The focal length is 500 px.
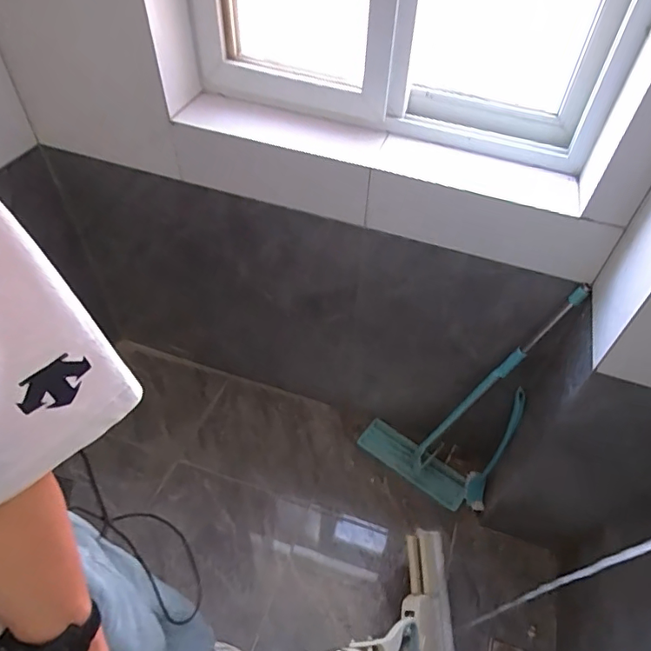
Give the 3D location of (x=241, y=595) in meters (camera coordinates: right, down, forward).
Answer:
(-0.193, 0.630, 1.176)

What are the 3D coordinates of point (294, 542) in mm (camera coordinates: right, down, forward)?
(-75, 542, 1249)

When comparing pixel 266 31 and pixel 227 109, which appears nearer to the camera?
pixel 227 109

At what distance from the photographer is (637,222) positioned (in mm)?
805

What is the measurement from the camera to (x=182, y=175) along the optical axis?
41.03 inches

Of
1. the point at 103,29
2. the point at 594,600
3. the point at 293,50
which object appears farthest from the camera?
the point at 293,50

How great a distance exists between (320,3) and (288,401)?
975mm

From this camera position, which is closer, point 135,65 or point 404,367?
point 135,65

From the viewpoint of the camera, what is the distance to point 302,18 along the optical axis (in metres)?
1.031

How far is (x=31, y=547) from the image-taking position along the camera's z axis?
0.377 meters

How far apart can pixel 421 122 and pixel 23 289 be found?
795 mm

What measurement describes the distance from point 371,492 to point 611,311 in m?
0.786

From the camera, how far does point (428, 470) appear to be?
1.345 metres

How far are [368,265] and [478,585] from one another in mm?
872

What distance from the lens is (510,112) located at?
930 millimetres

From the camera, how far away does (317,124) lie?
0.955 meters

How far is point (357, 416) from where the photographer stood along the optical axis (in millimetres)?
1395

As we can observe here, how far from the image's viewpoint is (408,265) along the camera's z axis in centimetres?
101.4

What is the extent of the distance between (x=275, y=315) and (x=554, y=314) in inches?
26.32

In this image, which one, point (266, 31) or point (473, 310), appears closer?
point (473, 310)

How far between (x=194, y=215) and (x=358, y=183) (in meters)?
0.405

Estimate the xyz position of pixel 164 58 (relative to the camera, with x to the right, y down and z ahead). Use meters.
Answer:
(-0.320, -0.536, 1.020)

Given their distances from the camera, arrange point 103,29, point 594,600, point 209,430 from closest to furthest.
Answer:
point 103,29
point 594,600
point 209,430
